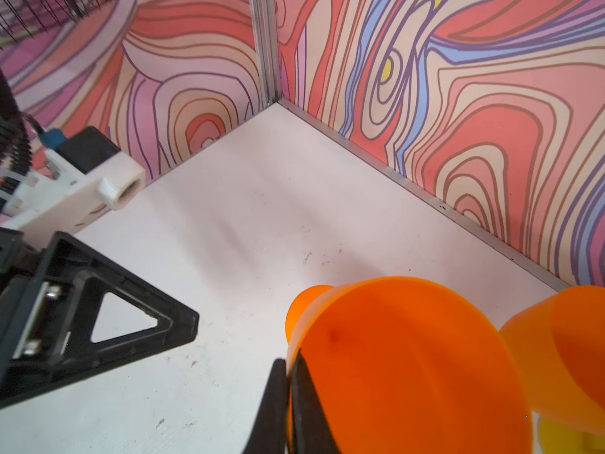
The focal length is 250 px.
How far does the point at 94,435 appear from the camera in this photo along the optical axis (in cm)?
27.5

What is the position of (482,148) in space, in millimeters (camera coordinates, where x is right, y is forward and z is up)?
(249, 373, 102)

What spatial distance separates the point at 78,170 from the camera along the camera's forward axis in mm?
155

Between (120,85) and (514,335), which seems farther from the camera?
(120,85)

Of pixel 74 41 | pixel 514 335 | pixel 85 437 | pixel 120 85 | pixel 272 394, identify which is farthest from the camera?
pixel 120 85

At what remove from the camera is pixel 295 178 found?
467mm

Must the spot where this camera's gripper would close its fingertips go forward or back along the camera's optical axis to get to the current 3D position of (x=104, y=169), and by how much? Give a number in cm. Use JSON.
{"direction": "forward", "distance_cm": 6.9}

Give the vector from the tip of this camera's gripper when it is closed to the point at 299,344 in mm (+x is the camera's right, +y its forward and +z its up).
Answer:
(6, -3, 11)

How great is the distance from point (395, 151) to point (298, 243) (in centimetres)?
24.4

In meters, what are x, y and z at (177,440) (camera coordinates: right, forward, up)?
(-0.141, 0.275, -0.224)

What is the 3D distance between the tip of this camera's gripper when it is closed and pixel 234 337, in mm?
264

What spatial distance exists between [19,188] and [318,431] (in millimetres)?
209

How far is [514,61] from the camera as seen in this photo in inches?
11.85

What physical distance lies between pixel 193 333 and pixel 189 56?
482 mm

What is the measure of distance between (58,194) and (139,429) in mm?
274

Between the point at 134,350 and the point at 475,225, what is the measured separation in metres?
0.487

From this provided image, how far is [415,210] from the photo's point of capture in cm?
43.1

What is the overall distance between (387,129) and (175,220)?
0.400 metres

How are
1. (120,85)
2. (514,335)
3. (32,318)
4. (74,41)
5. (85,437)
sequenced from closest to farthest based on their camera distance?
(32,318), (514,335), (85,437), (74,41), (120,85)

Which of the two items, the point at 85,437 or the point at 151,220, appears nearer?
the point at 85,437

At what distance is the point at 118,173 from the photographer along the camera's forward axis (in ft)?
0.551

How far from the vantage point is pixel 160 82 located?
0.434 metres

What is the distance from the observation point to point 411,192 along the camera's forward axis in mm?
469

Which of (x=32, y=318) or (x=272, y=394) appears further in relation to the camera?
(x=32, y=318)

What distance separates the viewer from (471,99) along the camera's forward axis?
350 millimetres

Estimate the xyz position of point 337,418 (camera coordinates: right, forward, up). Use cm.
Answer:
(1.7, 12.9, -9.0)

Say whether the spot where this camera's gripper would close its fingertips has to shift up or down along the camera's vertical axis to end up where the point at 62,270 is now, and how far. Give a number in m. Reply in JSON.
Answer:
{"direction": "up", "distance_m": 0.032}
